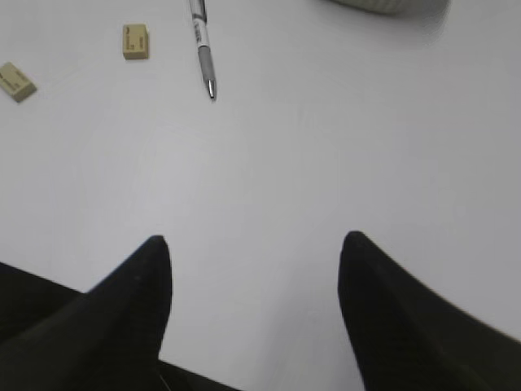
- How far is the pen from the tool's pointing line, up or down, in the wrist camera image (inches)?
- up 0.6 in
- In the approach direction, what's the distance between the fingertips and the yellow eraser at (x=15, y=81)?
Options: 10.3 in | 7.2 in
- 10.3 in
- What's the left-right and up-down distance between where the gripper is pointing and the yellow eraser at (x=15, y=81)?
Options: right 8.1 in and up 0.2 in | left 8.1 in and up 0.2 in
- left 8.1 in and up 0.2 in
